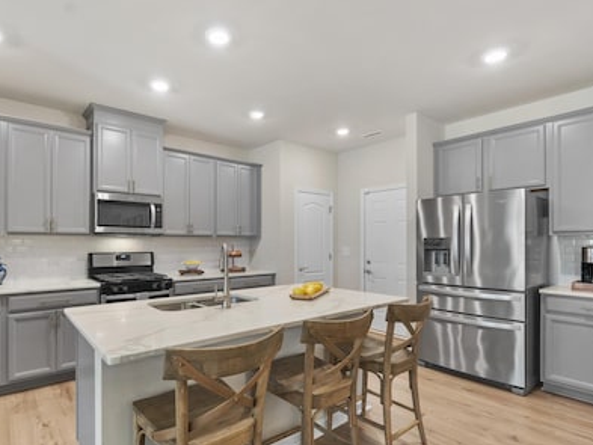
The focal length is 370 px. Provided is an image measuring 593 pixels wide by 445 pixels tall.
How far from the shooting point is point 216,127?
4528mm

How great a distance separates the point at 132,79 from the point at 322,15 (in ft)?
5.49

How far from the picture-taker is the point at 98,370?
1.43 meters

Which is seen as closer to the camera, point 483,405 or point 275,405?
point 275,405

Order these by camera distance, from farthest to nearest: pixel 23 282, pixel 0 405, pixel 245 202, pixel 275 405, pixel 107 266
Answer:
pixel 245 202 → pixel 107 266 → pixel 23 282 → pixel 0 405 → pixel 275 405

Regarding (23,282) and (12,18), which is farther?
(23,282)

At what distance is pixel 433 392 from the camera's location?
3352mm

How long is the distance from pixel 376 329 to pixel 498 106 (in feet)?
9.82

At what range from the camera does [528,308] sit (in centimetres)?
352

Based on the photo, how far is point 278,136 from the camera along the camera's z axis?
5.00m

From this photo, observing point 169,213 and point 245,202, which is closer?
point 169,213

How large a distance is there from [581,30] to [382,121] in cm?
193

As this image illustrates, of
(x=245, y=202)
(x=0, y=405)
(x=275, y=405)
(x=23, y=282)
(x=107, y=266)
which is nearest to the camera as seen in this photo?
(x=275, y=405)

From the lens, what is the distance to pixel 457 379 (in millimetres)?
3757

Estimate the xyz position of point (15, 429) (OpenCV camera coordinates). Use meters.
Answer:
(-1.96, 1.44, 2.23)

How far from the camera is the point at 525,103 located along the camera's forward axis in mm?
4198

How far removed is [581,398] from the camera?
3.36 meters

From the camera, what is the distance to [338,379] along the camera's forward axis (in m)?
1.91

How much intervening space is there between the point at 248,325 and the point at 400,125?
12.2 ft

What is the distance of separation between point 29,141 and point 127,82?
1.11m

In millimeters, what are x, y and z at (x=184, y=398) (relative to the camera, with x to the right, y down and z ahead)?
(-391, 608, 1194)

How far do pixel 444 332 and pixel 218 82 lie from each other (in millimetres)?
3207

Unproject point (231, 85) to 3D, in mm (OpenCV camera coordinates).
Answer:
(-619, -1213, 3351)
